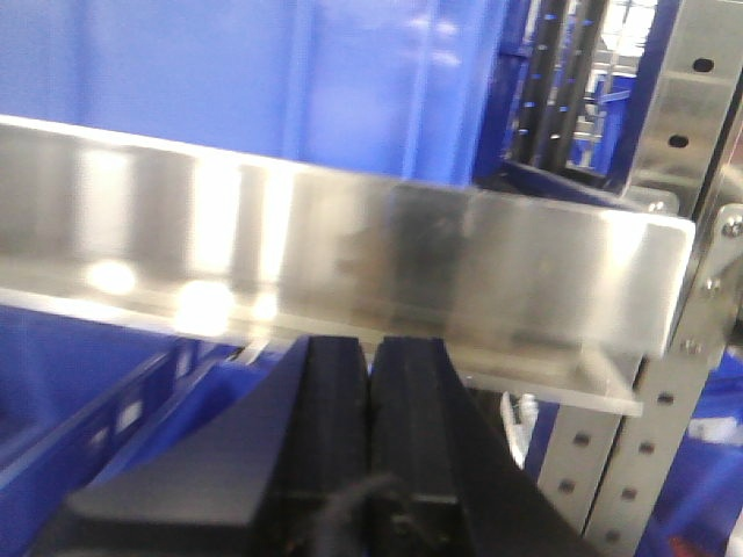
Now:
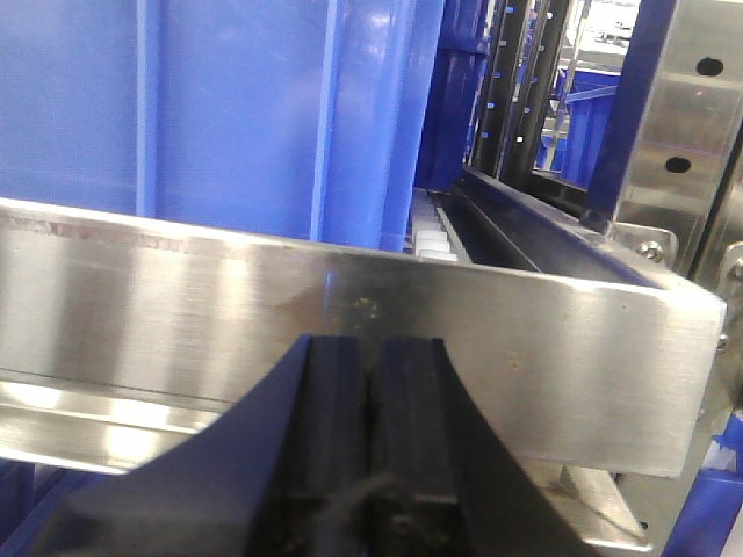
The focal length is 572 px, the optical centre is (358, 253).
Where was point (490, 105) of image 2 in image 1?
[529, 103]
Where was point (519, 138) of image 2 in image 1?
[554, 135]
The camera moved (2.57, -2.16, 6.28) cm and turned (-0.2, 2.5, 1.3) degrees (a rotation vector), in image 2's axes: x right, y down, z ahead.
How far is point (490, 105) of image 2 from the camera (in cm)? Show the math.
Same point in image 1: (529, 103)
Lens distortion: small
Corrected for the turn = (529, 103) rotated by (0.2, -2.5, -1.3) degrees = (499, 99)
Disparity in x = 499 - 490 = 9 px, too small to triangulate
Depth ≈ 76.3 cm
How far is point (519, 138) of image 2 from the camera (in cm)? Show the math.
Same point in image 1: (554, 135)
Lens distortion: small
Corrected for the turn = (554, 135) rotated by (0.2, -2.5, -1.3) degrees = (524, 130)
Disparity in y = 130 - 138 = -8 px, too small to triangulate
Depth ≈ 77.7 cm
